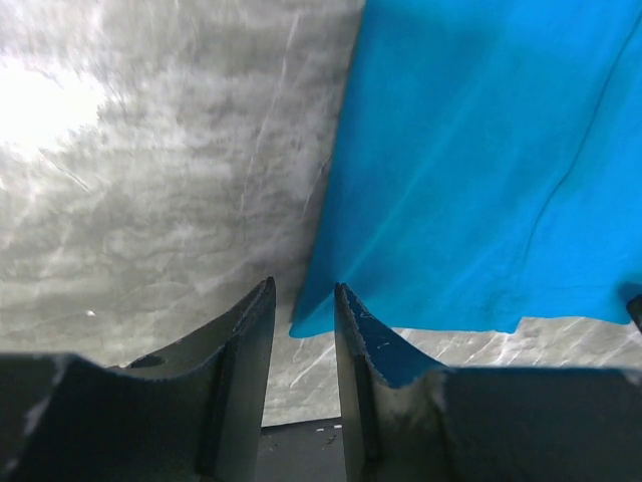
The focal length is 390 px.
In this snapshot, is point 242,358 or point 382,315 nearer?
point 242,358

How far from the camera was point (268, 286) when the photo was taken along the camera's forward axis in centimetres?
13.7

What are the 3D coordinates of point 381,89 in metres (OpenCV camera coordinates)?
(0.020, -0.050, 0.128)

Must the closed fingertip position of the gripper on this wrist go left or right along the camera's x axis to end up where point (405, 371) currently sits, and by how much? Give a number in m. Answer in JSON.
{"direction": "right", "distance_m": 0.022}

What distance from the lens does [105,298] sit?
0.139 metres

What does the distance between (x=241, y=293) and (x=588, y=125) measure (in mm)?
159

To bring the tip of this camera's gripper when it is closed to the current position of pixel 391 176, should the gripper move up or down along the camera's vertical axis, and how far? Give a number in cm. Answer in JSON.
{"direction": "up", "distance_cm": 4.3}

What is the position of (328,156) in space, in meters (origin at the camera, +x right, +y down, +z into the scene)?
(0.003, -0.030, 0.136)

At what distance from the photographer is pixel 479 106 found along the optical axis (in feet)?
0.468

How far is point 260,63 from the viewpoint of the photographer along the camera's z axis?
0.114m

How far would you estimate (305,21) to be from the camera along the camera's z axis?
11.2cm

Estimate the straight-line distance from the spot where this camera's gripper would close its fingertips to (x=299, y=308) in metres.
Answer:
0.019

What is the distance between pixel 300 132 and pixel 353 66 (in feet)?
0.085

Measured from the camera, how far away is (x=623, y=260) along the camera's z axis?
0.711 ft

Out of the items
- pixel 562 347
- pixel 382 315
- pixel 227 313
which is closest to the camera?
pixel 227 313

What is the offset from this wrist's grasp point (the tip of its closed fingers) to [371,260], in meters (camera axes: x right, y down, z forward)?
(0.028, -0.011, 0.015)

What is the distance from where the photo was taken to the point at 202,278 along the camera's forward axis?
0.147 m

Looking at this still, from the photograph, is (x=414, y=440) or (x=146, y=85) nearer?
(x=414, y=440)

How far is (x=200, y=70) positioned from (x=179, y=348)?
0.077 meters

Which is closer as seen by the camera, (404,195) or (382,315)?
(404,195)

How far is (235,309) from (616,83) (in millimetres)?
169

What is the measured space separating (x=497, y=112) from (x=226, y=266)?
11.7cm

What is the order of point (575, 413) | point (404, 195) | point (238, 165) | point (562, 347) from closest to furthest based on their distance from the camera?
point (575, 413), point (238, 165), point (404, 195), point (562, 347)

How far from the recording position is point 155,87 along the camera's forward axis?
0.109 metres

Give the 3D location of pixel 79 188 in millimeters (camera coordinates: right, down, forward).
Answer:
(-72, -17, 117)

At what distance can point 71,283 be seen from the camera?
0.434 ft

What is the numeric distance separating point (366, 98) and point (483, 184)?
0.215 ft
